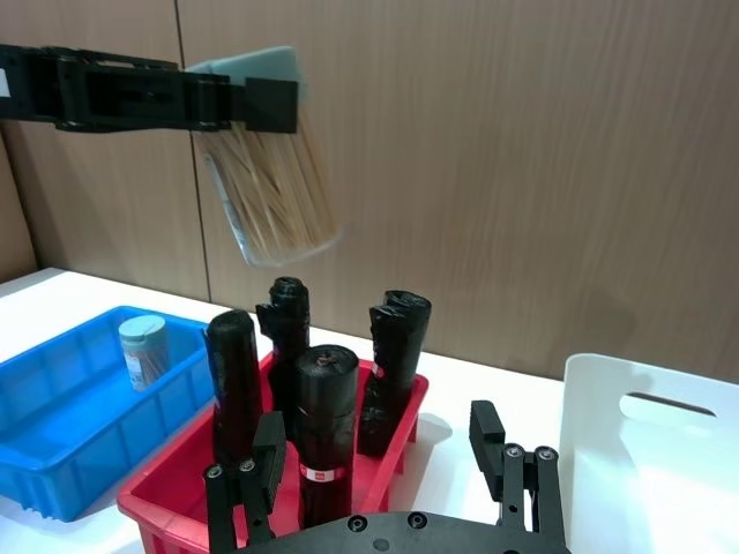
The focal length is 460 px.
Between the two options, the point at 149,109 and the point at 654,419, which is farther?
the point at 654,419

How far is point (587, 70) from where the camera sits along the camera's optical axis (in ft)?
1.517

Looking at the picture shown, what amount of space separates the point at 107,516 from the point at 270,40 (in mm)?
552

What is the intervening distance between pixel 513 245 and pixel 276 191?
430 mm

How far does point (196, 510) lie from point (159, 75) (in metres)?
0.376

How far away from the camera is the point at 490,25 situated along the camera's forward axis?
48.1cm

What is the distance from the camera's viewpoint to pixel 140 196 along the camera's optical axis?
2.442 ft

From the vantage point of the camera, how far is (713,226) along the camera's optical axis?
1.542ft

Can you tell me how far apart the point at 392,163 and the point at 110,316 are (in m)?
0.407

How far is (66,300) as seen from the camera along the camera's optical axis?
76.1cm

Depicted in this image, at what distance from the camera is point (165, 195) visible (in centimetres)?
72.5

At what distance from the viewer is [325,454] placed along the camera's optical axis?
33.5 centimetres

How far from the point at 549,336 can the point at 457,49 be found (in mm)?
364

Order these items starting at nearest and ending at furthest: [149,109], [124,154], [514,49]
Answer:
[149,109] → [514,49] → [124,154]

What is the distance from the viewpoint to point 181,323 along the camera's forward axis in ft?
1.822

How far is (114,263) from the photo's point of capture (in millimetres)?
822

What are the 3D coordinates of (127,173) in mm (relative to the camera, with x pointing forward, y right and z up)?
(736, -391, 170)

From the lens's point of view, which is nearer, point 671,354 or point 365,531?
point 365,531

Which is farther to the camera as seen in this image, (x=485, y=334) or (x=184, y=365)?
(x=485, y=334)

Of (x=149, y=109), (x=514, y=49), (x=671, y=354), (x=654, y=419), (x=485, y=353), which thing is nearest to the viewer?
(x=149, y=109)

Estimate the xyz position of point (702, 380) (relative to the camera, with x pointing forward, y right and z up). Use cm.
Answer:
(39.9, 29.7, -9.1)

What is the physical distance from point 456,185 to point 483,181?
0.032 metres

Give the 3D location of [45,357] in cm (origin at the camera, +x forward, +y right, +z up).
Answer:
(50.0, -35.8, -8.8)
